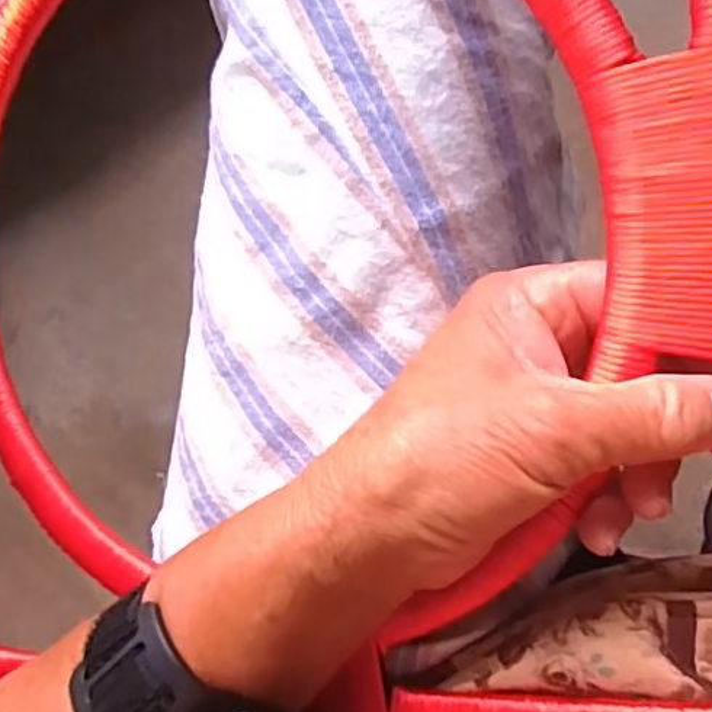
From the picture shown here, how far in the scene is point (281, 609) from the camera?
0.736 ft

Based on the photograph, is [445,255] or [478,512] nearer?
[478,512]

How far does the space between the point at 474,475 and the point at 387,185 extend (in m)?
0.101

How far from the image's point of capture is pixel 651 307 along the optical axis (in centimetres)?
22.8

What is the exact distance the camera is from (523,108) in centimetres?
27.9

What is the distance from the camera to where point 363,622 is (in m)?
0.241

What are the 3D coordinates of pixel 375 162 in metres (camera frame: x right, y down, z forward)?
(0.007, -0.062, 0.259)

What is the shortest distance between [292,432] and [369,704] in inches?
3.54

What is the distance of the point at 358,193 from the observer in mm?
259

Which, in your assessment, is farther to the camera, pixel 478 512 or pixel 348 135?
pixel 348 135

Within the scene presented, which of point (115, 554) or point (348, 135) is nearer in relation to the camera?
point (348, 135)

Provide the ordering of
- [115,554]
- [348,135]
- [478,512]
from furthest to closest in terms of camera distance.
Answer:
[115,554] > [348,135] > [478,512]

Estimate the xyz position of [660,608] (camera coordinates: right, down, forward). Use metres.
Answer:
(0.097, 0.079, 0.257)

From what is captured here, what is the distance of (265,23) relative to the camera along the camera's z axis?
0.265 metres

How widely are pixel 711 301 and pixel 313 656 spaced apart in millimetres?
151

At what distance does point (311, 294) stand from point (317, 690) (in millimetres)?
123

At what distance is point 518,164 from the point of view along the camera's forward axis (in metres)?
0.282

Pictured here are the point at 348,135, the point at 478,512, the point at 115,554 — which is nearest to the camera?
the point at 478,512

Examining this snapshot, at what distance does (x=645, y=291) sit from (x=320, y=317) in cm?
10.1

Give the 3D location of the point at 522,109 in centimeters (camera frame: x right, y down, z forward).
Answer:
(5.9, -8.6, 27.8)

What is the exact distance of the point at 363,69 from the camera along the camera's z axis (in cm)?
25.6

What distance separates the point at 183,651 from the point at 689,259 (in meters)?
0.176

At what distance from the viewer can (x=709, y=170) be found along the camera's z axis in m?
0.218
